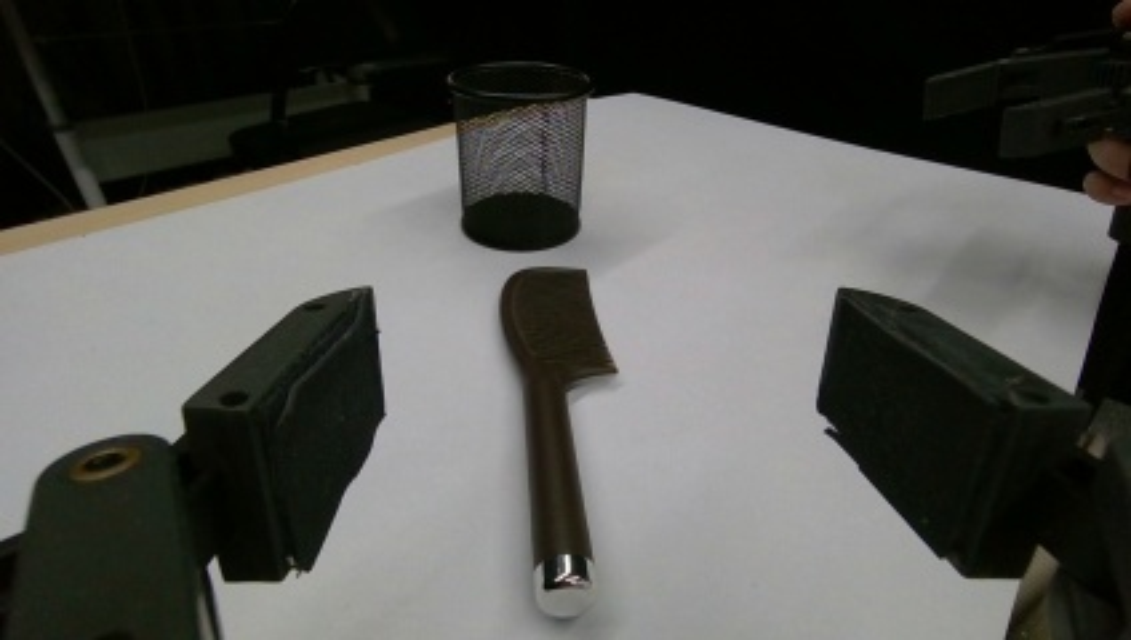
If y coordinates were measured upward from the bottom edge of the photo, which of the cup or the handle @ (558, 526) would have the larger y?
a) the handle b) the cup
b)
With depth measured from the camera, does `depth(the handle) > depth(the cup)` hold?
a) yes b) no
b)
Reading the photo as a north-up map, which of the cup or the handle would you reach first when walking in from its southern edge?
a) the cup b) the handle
b)
